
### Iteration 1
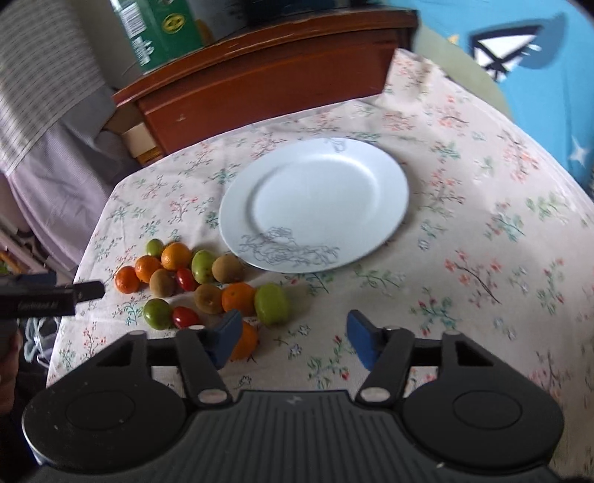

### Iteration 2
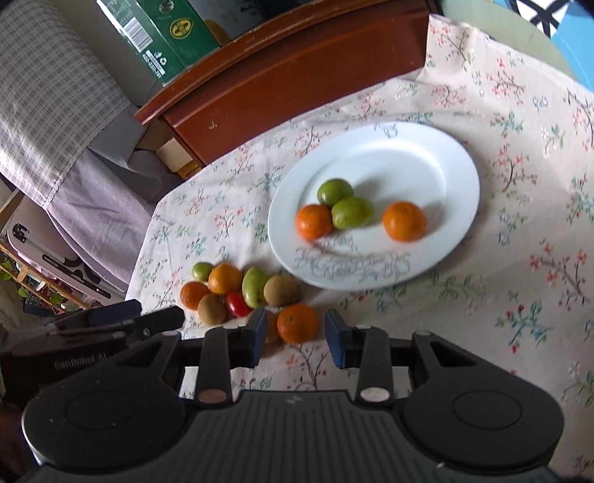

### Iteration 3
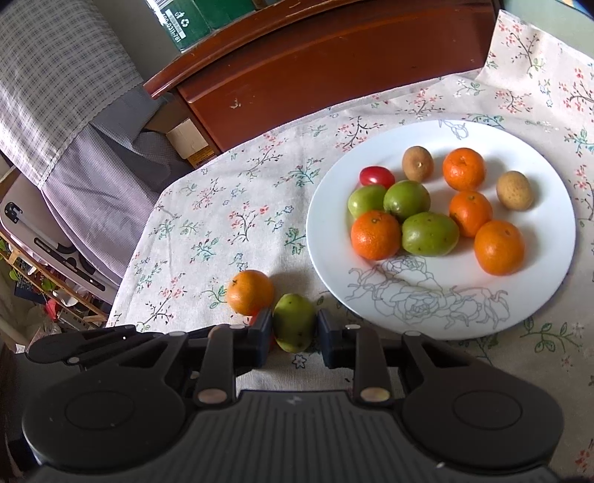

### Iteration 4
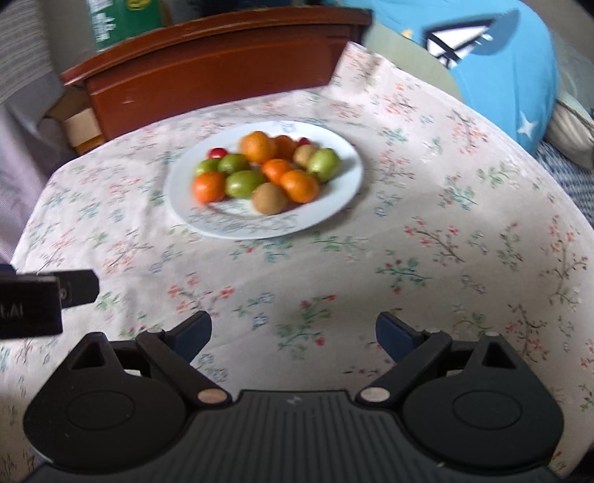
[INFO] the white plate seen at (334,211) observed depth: 22.5 cm
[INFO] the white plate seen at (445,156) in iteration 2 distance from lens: 21.8 cm
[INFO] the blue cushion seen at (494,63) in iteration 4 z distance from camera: 15.7 cm
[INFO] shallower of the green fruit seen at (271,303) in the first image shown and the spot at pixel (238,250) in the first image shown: the green fruit seen at (271,303) in the first image shown
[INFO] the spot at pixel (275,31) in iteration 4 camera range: 31.3 cm
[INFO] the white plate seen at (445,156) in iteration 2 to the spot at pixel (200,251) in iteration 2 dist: 29.6 cm
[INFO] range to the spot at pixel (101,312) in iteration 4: 18.9 cm
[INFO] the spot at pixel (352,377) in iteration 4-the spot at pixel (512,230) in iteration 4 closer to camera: the spot at pixel (352,377) in iteration 4
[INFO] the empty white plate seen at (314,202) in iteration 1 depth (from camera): 29.0 cm
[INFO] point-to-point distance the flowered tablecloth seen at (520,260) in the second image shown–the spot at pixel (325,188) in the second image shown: 17.2 cm
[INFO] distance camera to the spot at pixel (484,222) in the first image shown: 22.0 cm
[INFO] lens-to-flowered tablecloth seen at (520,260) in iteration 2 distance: 14.7 cm
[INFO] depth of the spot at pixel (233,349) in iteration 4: 16.9 cm
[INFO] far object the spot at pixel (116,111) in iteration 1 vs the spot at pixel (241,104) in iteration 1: the spot at pixel (116,111) in iteration 1
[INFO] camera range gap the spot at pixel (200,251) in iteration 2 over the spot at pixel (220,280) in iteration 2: 8.7 cm
